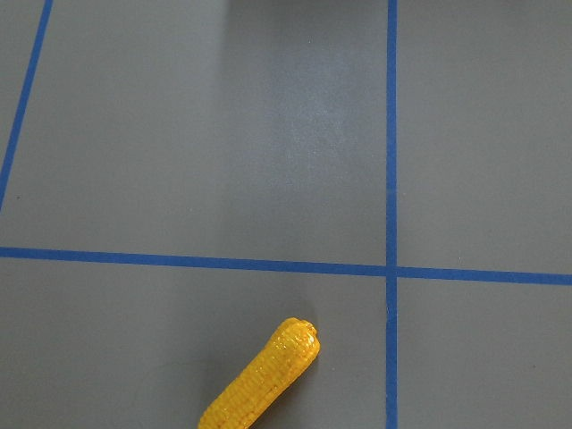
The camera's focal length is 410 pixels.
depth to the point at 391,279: 38.7 cm
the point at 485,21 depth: 44.9 cm
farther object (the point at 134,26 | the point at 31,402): the point at 134,26
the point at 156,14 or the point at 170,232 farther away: the point at 156,14
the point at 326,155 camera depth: 41.9 cm
